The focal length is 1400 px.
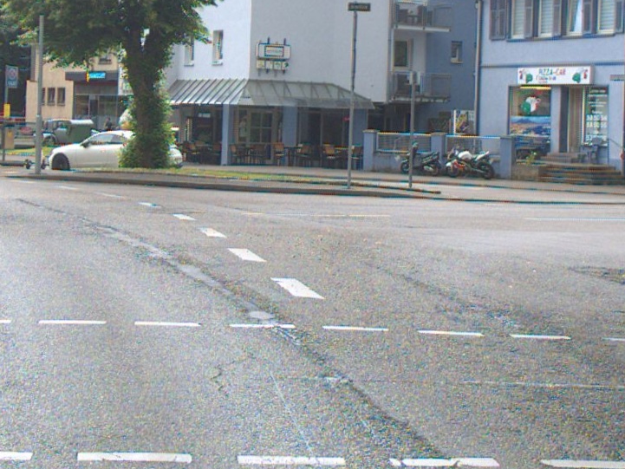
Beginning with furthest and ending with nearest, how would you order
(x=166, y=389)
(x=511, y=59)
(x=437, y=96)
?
(x=437, y=96) → (x=511, y=59) → (x=166, y=389)

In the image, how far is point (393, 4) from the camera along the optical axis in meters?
58.3

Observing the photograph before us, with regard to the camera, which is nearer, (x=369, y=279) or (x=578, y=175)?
(x=369, y=279)

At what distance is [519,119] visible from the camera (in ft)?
175

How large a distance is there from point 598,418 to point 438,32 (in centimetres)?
5384

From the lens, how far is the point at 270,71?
56.6m

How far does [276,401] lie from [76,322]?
2.95 meters

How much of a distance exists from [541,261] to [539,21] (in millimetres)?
36531

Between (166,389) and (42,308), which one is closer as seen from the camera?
(166,389)

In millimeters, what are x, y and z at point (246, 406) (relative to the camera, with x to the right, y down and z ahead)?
(-359, 883, 7687)

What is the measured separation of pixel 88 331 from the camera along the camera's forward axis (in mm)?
9799

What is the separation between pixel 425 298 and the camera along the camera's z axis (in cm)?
1263

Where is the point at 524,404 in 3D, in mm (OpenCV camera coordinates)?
(1173, 897, 7961)

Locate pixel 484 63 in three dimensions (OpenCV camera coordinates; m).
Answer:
(6.71, -6.37, 54.88)

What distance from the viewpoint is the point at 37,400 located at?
24.4 ft

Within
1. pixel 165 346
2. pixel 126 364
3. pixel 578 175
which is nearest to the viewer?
pixel 126 364

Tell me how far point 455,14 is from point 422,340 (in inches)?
2063

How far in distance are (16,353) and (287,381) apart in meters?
1.85

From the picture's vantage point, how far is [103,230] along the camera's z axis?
61.0 feet

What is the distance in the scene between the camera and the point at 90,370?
27.3 feet

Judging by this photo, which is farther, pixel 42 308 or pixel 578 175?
pixel 578 175

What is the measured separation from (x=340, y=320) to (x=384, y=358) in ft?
5.51

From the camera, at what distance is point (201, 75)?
60.0m
